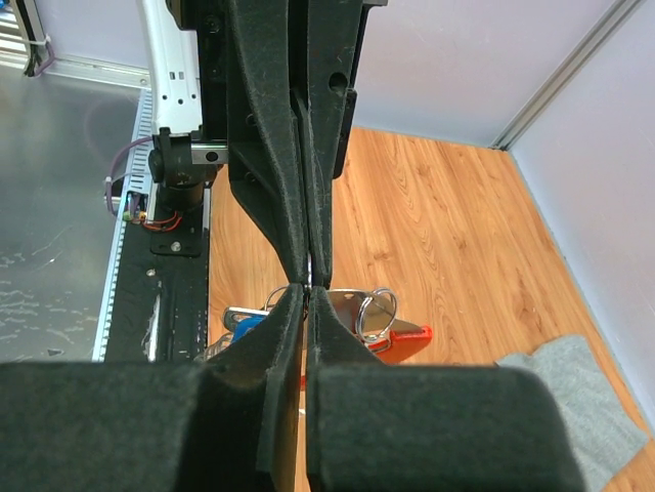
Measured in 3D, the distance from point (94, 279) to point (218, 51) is 45cm.
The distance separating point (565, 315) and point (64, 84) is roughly 99cm.
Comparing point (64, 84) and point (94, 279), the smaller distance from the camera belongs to point (94, 279).
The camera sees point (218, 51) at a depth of 17cm.
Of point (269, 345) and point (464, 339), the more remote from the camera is point (464, 339).
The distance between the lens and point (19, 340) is 45cm.
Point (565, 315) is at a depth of 74cm.
